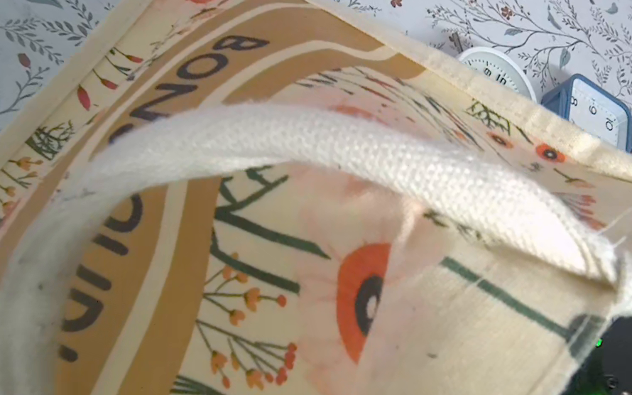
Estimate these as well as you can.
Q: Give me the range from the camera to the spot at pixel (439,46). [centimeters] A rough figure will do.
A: 49 centimeters
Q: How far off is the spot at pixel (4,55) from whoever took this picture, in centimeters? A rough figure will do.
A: 37 centimeters
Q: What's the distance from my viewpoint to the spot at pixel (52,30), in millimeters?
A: 388 millimeters
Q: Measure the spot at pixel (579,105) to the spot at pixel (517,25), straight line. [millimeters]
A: 110 millimeters
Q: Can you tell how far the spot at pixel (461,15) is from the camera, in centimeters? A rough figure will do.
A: 51 centimeters
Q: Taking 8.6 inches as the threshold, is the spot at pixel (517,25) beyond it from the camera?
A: Yep
